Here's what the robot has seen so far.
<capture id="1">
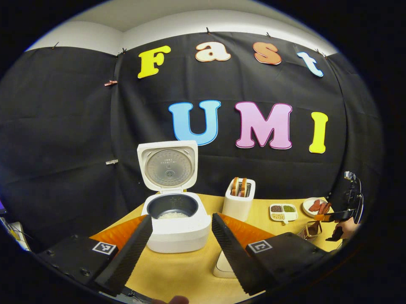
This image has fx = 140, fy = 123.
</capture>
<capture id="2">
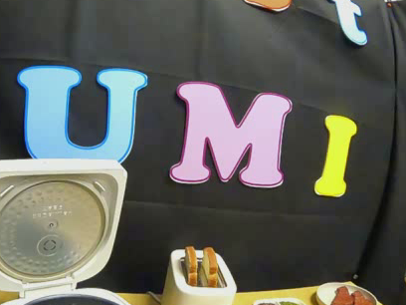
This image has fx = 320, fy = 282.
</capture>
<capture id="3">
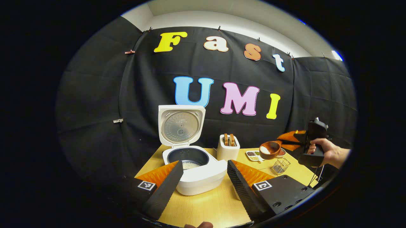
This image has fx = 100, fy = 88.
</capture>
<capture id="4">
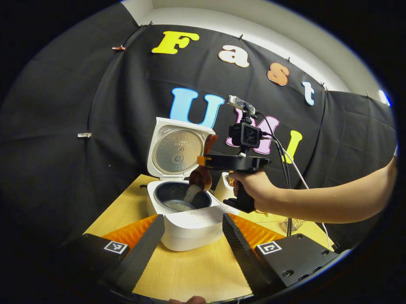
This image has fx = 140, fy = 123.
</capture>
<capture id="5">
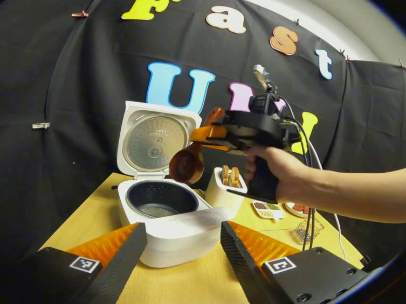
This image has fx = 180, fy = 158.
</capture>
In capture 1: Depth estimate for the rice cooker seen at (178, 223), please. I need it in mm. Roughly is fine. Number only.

332

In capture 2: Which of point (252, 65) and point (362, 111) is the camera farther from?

point (362, 111)

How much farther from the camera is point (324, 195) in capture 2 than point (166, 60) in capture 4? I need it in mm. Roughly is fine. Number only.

366

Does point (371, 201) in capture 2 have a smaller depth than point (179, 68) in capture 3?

no

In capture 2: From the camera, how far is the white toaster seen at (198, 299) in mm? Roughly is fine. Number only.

543

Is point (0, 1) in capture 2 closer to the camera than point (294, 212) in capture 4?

no

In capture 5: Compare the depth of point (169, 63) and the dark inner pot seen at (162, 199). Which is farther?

point (169, 63)

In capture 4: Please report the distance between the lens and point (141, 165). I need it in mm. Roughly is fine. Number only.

780

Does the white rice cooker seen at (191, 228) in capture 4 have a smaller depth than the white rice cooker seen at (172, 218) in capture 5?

yes

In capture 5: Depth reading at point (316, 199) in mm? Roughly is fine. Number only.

186

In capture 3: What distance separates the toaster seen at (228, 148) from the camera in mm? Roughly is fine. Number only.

570

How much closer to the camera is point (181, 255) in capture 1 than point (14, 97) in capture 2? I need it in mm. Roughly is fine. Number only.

333

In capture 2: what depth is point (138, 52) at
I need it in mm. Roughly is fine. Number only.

780

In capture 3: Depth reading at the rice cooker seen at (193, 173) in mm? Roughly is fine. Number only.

313

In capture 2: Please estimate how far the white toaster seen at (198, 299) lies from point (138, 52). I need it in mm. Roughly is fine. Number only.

665

